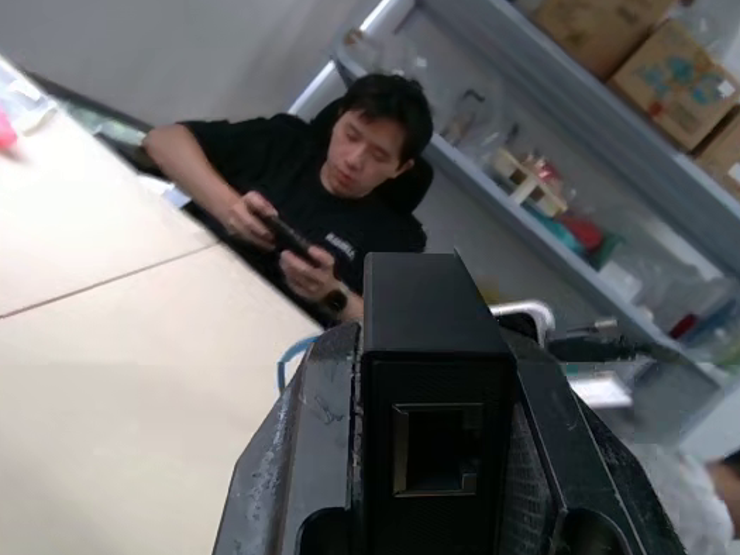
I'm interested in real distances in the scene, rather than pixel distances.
pixel x=353, y=407 to pixel x=340, y=147 straight line	1.068 metres
pixel x=488, y=359 to pixel x=496, y=464 straight line	0.014 metres
pixel x=13, y=72 to pixel x=90, y=290 straight line	0.377 metres
farther from viewpoint pixel x=353, y=407 vs pixel x=90, y=290	pixel x=90, y=290
